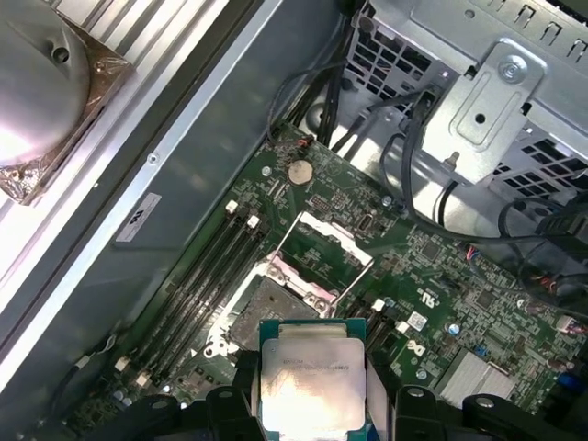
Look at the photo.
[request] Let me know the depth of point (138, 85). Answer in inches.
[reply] I'd say 13.0 inches.
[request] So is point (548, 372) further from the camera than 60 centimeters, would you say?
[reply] nope
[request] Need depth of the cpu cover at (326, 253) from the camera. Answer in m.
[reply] Looks like 0.294 meters.
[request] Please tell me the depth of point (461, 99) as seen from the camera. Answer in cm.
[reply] Close to 21.8 centimeters.
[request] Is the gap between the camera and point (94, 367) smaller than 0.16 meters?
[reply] nope
